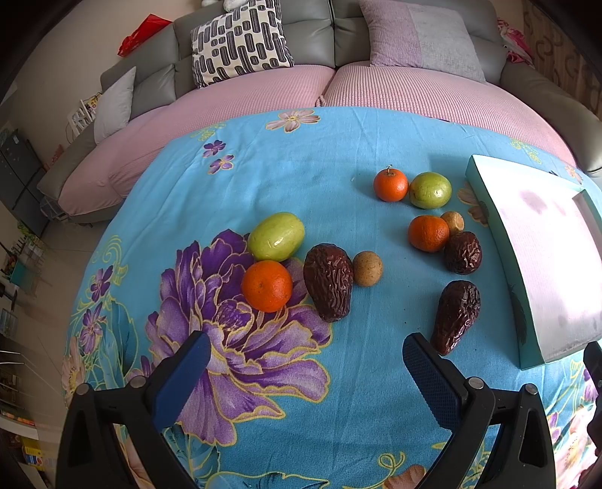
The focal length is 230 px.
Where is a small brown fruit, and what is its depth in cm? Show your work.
Position in the image: (367, 262)
Edge pixels: (366, 251), (369, 286)
Apparent size = sqrt((369 - 366)**2 + (286 - 251)**2) = 35 px
True size ~ 2.6 cm
Depth = focal length * true size / apparent size = 230 * 2.6 / 35 = 17.1 cm
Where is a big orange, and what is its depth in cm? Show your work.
Position in the image: (266, 286)
Edge pixels: (249, 267), (285, 304)
Apparent size = sqrt((285 - 249)**2 + (304 - 267)**2) = 52 px
True size ~ 3.7 cm
Depth = focal length * true size / apparent size = 230 * 3.7 / 52 = 16.4 cm
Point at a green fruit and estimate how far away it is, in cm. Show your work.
Position in the image: (278, 235)
Edge pixels: (256, 258), (297, 217)
Apparent size = sqrt((297 - 256)**2 + (258 - 217)**2) = 58 px
True size ~ 4.7 cm
Depth = focal length * true size / apparent size = 230 * 4.7 / 58 = 18.6 cm
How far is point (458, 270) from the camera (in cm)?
15.2
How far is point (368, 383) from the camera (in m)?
0.136
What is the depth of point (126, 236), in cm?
24.3
